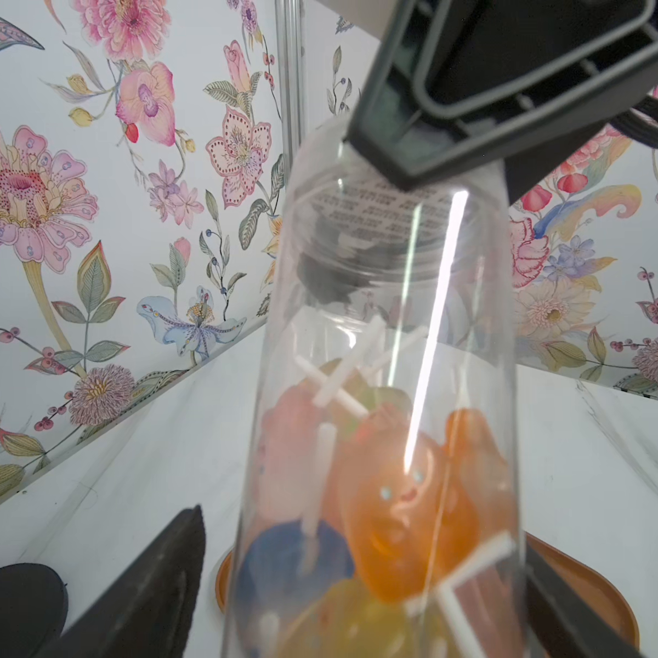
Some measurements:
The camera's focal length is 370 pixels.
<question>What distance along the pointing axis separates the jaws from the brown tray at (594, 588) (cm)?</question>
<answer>around 13.0 cm</answer>
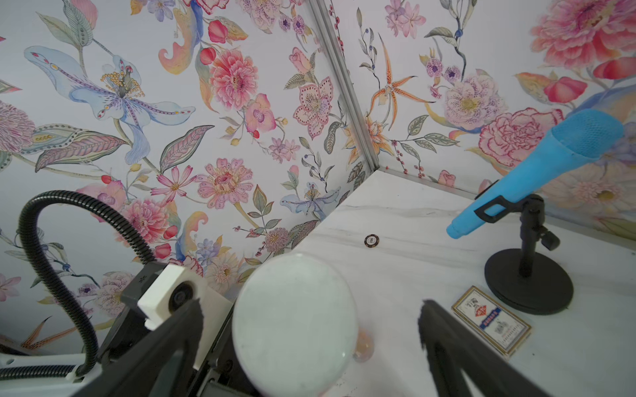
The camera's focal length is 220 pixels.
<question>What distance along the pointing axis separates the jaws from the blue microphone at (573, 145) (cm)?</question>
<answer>around 16.6 cm</answer>
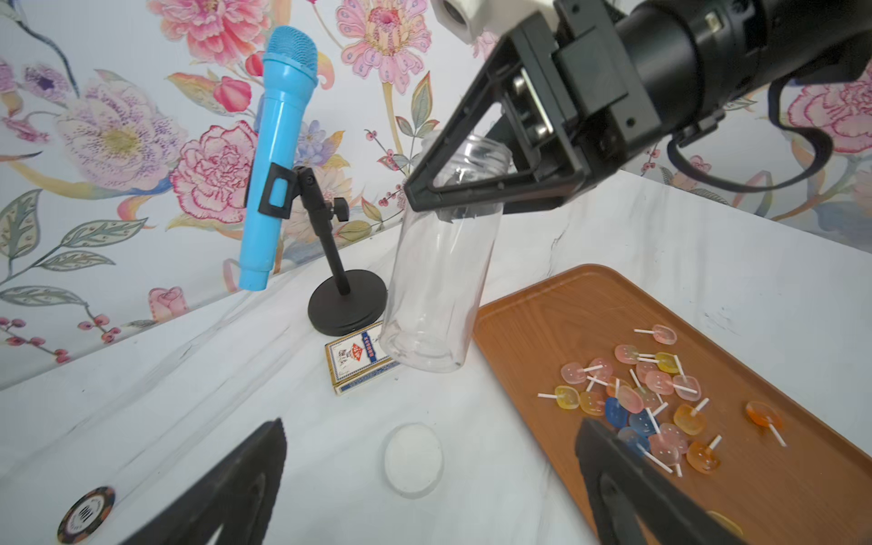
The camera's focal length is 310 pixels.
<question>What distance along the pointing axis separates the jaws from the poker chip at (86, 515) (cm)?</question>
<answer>around 9.0 cm</answer>
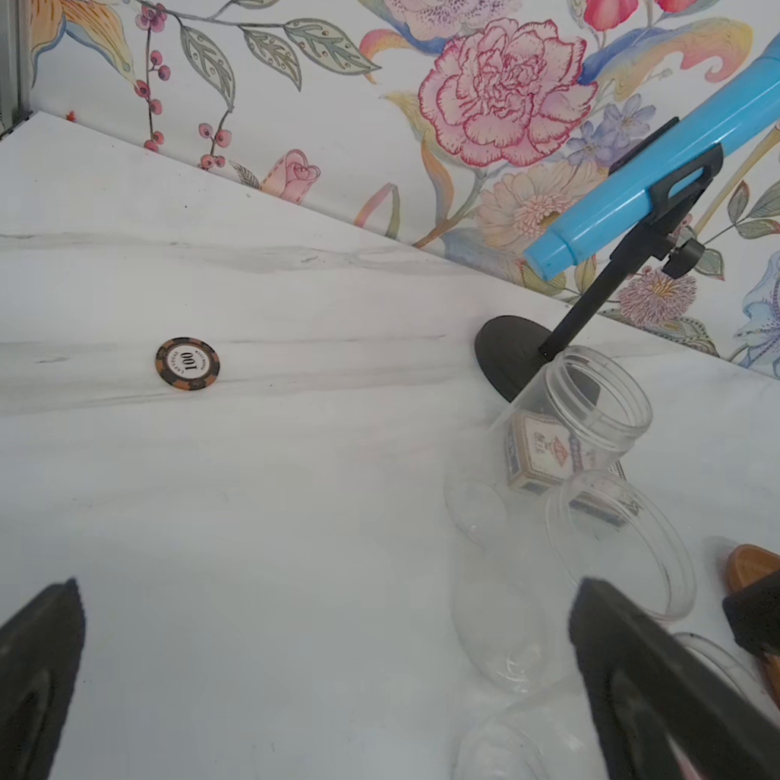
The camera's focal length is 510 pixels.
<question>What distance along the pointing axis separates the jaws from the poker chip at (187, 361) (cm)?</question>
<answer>around 21.9 cm</answer>
